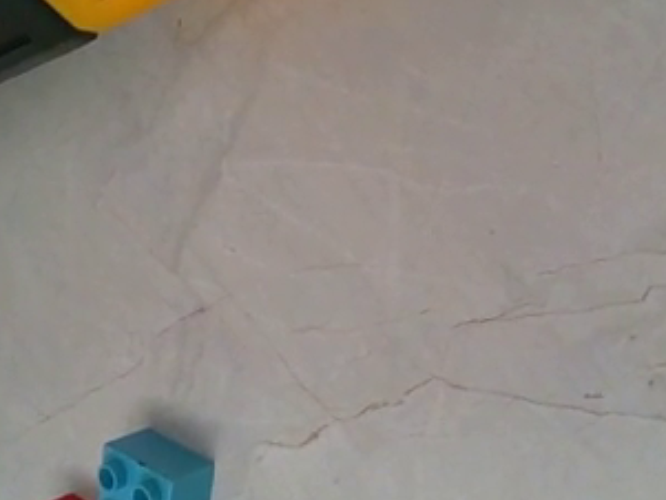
<question>Range to the blue lego at (155,498)?</question>
<answer>roughly 26.5cm</answer>
<question>Tell me the distance between the camera and the surface at (532,111).</question>
<answer>roughly 20.4cm</answer>
<question>depth from camera for the surface at (91,405)</question>
<answer>roughly 31.2cm</answer>
<question>Looking at this photo, what's the depth of the surface at (487,38)?</question>
<answer>roughly 20.8cm</answer>
<question>How far is the surface at (82,273) from the surface at (91,405)?</question>
<answer>roughly 4.8cm</answer>
<question>From where this photo was taken, how far away is the surface at (43,346)?</question>
<answer>roughly 32.5cm</answer>
<question>Distance between the surface at (237,381) and the blue lego at (155,498) please</question>
<answer>roughly 4.3cm</answer>
